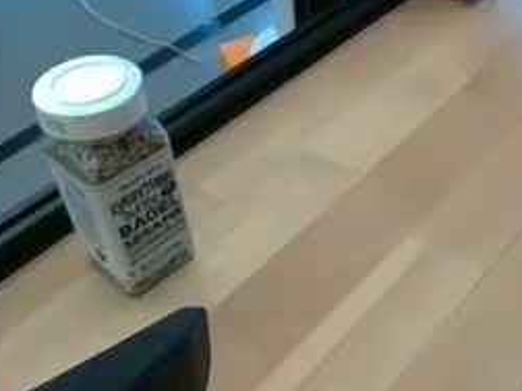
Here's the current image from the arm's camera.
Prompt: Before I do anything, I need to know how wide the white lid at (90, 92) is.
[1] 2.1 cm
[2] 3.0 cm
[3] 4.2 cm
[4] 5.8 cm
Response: 3

